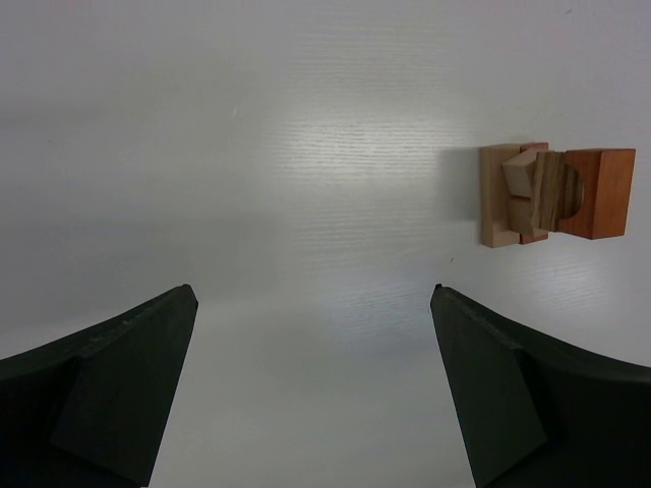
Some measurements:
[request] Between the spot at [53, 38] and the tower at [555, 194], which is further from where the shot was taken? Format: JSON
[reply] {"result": "tower at [555, 194]"}
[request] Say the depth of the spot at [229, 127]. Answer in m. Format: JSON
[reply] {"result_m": 0.291}
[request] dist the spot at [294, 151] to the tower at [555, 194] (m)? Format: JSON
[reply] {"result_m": 0.199}
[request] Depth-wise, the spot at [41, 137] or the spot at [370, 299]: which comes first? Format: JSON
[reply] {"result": "spot at [41, 137]"}
